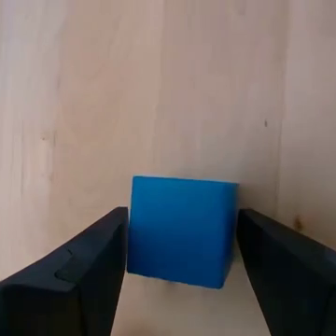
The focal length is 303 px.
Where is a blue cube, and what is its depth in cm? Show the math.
Location: (183, 229)
Edges: (176, 281), (186, 179)
Span in pixels = √((186 − 176)² + (281 − 179)²) = 102 px
Physical span ≈ 3.0 cm
Depth = focal length × physical span ÷ span in pixels = 303 × 3.0 ÷ 102 = 8.9 cm
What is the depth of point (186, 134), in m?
0.11
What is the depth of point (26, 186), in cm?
13.3
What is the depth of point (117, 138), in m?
0.12
